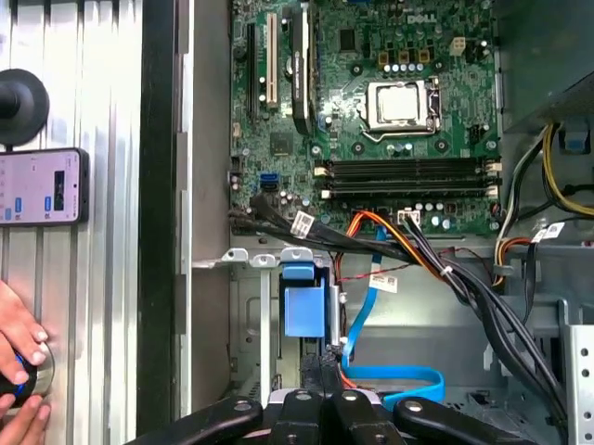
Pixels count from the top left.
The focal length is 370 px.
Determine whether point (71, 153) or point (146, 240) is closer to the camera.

Point (146, 240).

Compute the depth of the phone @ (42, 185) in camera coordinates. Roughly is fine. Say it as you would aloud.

Three hundred seventy-four millimetres.

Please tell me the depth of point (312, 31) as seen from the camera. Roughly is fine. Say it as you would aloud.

Two hundred eighty-four millimetres.

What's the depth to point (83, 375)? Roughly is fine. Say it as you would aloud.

Three hundred seventy-three millimetres.

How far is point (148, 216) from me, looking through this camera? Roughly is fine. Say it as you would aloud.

One hundred ninety millimetres.

